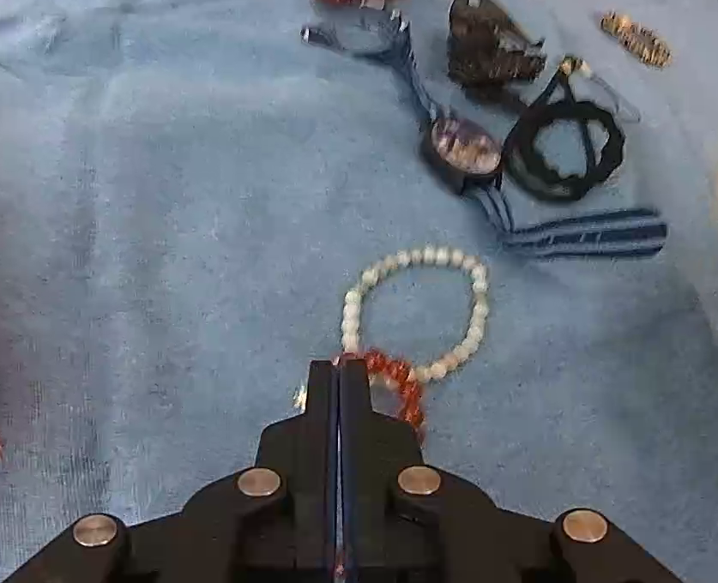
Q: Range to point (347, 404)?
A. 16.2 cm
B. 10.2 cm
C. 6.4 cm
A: B. 10.2 cm
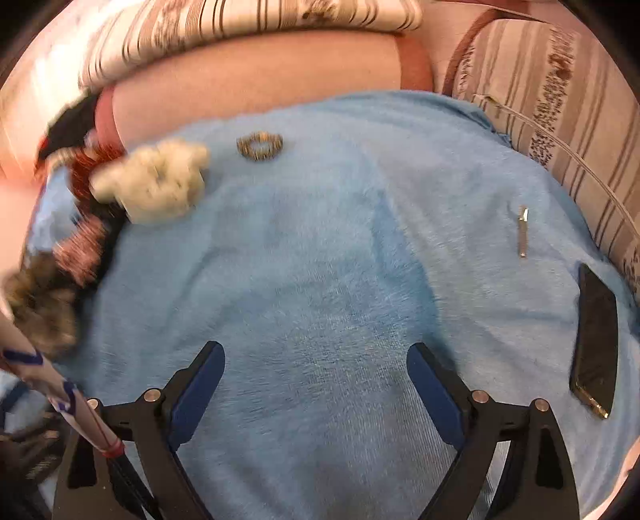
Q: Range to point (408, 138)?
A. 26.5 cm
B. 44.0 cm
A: A. 26.5 cm
